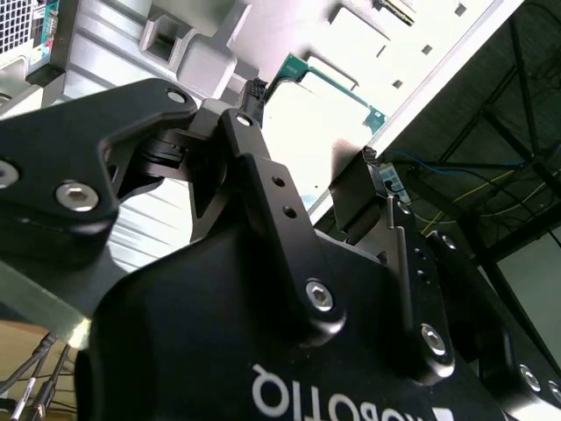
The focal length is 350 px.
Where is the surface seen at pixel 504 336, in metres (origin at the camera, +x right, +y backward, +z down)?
(0.063, -0.096, 0.036)

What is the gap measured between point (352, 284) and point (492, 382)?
0.047 meters

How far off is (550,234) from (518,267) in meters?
0.150

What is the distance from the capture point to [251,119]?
0.114 m

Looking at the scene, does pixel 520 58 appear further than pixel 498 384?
Yes

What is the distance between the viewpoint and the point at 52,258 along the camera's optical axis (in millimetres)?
62

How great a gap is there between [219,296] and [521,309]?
1373 mm

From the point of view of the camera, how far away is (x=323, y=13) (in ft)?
1.009

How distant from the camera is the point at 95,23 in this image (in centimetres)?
31.5

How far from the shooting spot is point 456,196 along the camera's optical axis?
1.417 metres

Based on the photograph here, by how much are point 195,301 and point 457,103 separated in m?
1.296

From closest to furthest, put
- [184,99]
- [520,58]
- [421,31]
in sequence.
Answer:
1. [184,99]
2. [421,31]
3. [520,58]

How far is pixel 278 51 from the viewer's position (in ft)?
1.081

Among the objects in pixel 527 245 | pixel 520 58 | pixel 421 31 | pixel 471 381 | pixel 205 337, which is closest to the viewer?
pixel 205 337

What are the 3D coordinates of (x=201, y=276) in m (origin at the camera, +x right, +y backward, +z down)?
(-0.015, -0.069, 0.013)

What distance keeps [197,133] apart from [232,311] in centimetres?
6.1

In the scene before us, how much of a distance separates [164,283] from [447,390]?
0.067m

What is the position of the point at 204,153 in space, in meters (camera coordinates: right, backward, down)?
(-0.023, -0.110, -0.018)

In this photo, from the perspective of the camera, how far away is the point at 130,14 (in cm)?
31.0

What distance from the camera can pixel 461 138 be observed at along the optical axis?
4.011ft

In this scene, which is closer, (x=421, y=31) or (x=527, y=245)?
(x=421, y=31)

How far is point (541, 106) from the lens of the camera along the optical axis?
114.5 centimetres
